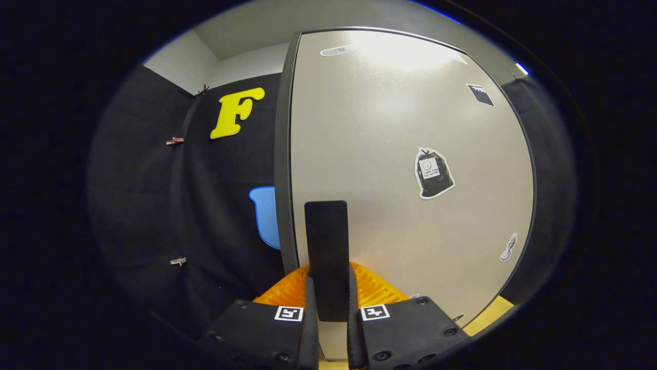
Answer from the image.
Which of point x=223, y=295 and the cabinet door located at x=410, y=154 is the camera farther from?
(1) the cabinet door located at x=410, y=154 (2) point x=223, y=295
(2) point x=223, y=295
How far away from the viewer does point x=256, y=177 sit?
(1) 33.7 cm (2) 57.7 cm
(2) 57.7 cm
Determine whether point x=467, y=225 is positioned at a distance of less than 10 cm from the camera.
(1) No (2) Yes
(1) No
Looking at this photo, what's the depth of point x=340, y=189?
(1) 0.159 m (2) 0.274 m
(1) 0.159 m
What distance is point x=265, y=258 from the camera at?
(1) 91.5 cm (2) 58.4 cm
(2) 58.4 cm
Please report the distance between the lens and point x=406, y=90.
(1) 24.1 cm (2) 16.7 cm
(2) 16.7 cm
